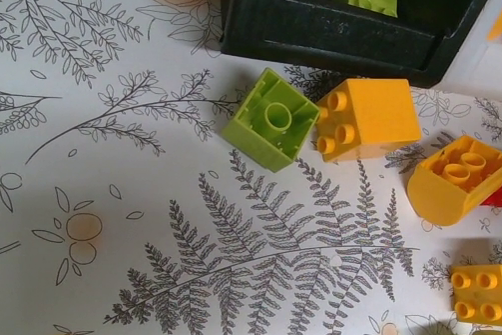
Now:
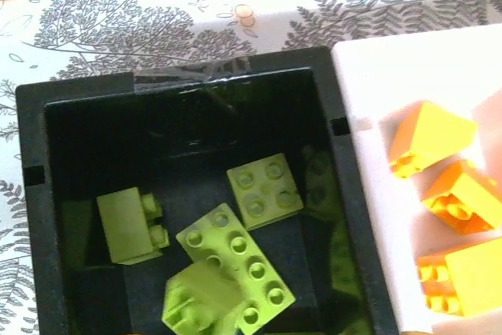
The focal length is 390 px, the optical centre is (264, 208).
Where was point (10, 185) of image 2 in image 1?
out of view
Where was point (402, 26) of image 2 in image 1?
out of view
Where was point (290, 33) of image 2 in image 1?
out of view
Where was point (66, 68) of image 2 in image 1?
out of view
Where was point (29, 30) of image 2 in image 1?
out of view
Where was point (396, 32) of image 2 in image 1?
out of view
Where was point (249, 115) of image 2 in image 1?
out of view
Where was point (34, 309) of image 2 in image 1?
out of view
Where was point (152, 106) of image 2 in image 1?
out of view
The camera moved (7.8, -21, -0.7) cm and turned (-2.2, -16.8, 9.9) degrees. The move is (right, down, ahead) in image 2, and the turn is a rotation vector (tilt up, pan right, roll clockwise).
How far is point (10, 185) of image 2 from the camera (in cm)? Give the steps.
In image 1: out of view, so can't triangulate
Depth by eye ≈ 20.9 cm
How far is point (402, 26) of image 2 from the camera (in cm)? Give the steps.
In image 1: out of view, so can't triangulate
Depth by eye ≈ 25.1 cm
